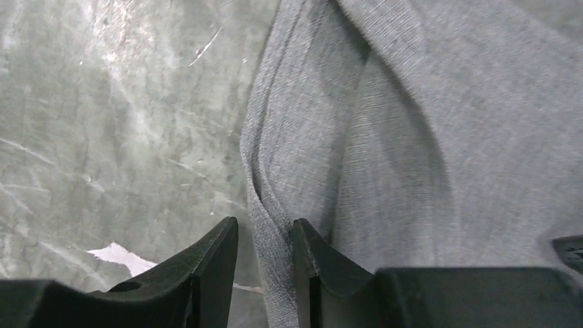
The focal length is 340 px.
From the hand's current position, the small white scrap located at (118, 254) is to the left.
